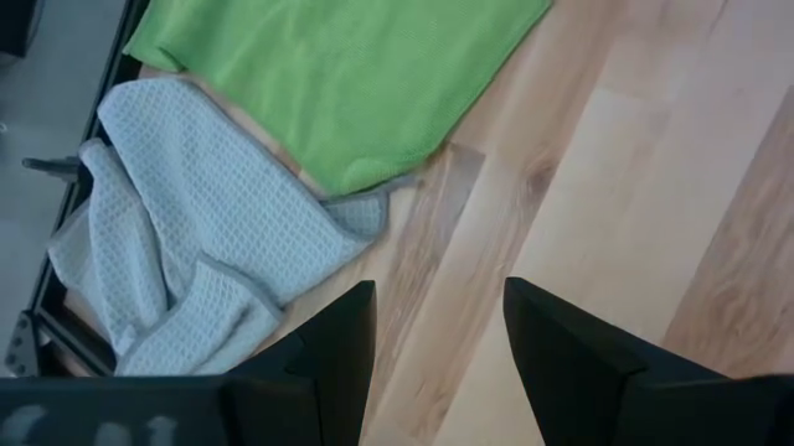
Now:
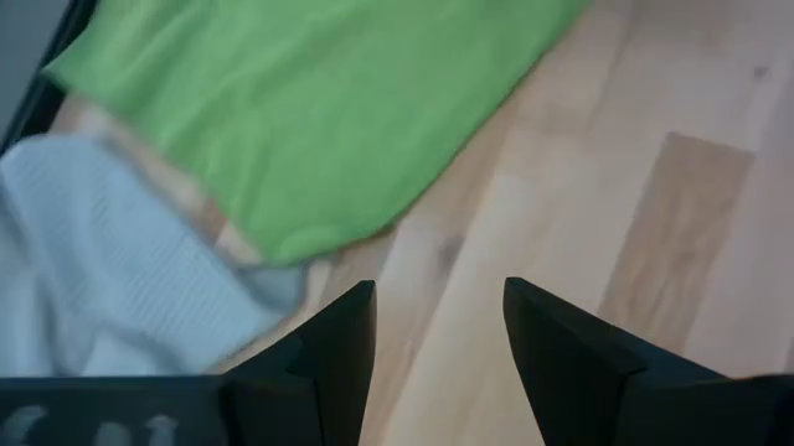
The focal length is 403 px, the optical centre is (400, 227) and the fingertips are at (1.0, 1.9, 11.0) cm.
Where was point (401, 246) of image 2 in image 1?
[488, 170]
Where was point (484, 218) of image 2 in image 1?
[581, 139]
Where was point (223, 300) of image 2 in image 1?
[308, 231]
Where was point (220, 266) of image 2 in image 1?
[302, 198]
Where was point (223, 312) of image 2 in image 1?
[309, 243]
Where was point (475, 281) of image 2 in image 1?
[570, 207]
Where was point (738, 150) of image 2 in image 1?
out of view
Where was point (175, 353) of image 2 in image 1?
[267, 282]
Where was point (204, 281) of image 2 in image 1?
[289, 214]
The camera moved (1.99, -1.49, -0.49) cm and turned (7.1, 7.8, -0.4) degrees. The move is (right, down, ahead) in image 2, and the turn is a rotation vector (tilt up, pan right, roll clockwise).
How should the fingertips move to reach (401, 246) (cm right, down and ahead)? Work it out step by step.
In image 1: (488, 170)
Lens distortion: small
Corrected for the turn = (488, 170) rotated by (-7.1, -7.8, 0.4) degrees = (431, 221)
Shift in x = 431 - 401 = 30 px
Pixels from centre = 431 - 400 = 31 px
Depth = (focal length × move right - pixels from centre × move ahead) / shift = (403 × 1.99 - 31 × (-0.49)) / 30 = (801.97 - (-15.19)) / 30 = 817.16 / 30 = 27.2 cm
Right of the camera = (x - centre x) × depth / focal length = (401 - 400) × 27.2 / 403 = 0.1 cm
Down from the camera = (y - centre y) × depth / focal length = (246 - 227) × 27.2 / 403 = 1.3 cm
Offset = (right, down, depth) - fingertips = (0.1, 1.3, 27.2) - (1.0, 1.9, 11.0) = (-0.9, -0.6, 16.2) cm
Between the fingers? no
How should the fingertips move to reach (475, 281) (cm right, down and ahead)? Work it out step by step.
In image 1: (570, 207)
Lens distortion: small
Corrected for the turn = (570, 207) rotated by (-7.1, -7.8, 0.4) degrees = (509, 258)
Shift in x = 509 - 475 = 34 px
Pixels from centre = 509 - 400 = 109 px
Depth = (focal length × move right - pixels from centre × move ahead) / shift = (403 × 1.99 - 109 × (-0.49)) / 34 = (801.97 - (-53.41)) / 34 = 855.38 / 34 = 25.2 cm
Right of the camera = (x - centre x) × depth / focal length = (475 - 400) × 25.2 / 403 = 4.7 cm
Down from the camera = (y - centre y) × depth / focal length = (281 - 227) × 25.2 / 403 = 3.4 cm
Offset = (right, down, depth) - fingertips = (4.7, 3.4, 25.2) - (1.0, 1.9, 11.0) = (3.7, 1.5, 14.2) cm
Between the fingers? no
